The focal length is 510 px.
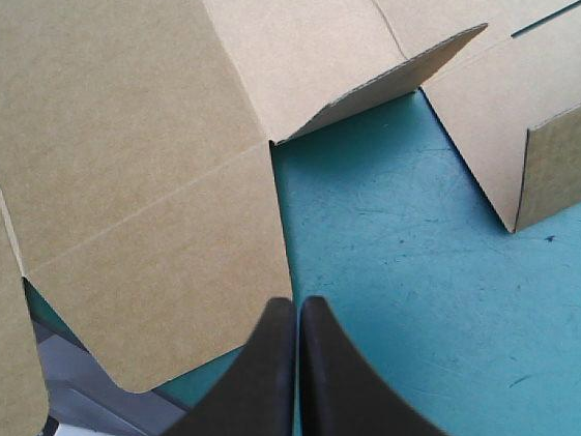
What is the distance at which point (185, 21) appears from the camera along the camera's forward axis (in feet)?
1.069

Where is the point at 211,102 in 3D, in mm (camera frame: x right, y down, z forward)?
(-49, -72, 316)

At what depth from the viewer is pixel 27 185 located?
1.113 feet

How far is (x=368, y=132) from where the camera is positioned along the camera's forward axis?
12.36 inches

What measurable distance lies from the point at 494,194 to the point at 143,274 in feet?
0.703

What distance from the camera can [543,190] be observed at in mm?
248

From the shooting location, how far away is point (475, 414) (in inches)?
11.19

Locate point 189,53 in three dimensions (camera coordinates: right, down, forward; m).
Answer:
(-0.064, -0.105, 0.322)

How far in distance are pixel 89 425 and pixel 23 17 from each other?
0.313 metres

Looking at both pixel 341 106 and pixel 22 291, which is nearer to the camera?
pixel 341 106

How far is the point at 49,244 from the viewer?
1.086ft

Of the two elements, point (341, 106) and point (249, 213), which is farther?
point (249, 213)

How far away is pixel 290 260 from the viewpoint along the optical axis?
1.016 ft

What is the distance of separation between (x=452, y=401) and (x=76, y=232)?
0.246m

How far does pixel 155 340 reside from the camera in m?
0.313

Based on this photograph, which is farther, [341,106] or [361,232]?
[361,232]

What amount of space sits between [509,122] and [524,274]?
0.089 m

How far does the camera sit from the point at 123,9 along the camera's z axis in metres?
0.333

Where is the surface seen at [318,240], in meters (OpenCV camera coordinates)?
(0.017, 0.014, 0.309)

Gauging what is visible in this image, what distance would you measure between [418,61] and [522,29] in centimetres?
11.9

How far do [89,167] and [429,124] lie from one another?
0.216 m
